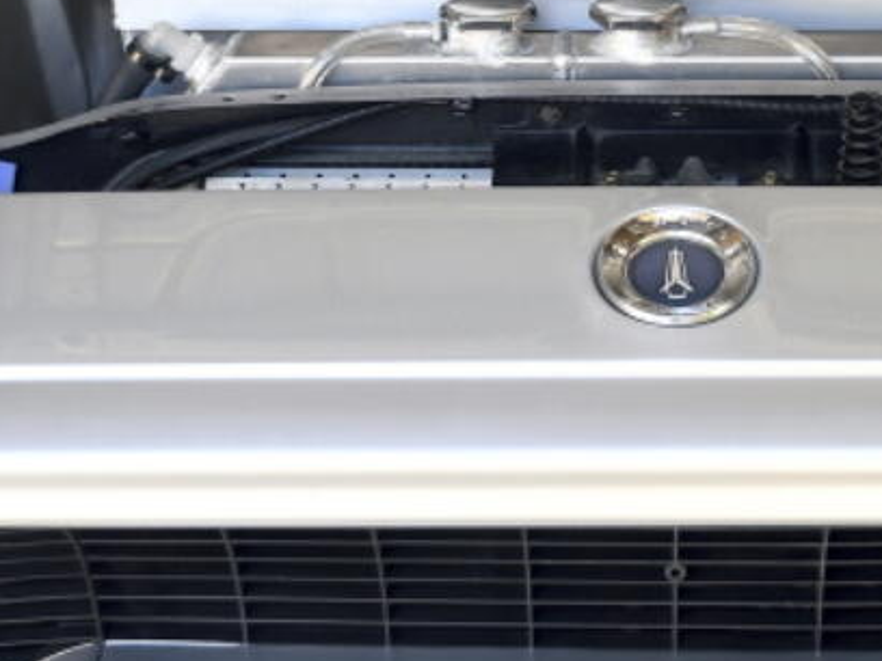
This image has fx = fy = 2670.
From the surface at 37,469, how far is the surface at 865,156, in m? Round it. That's roughly 0.5 m.
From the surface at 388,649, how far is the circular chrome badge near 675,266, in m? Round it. That's roughly 0.3 m.
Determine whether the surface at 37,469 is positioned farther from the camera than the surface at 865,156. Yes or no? no
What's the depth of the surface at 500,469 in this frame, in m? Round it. Roughly 1.3 m.
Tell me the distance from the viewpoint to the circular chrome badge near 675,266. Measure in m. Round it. I'd estimate 1.4 m.
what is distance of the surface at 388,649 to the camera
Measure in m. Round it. 1.5 m.
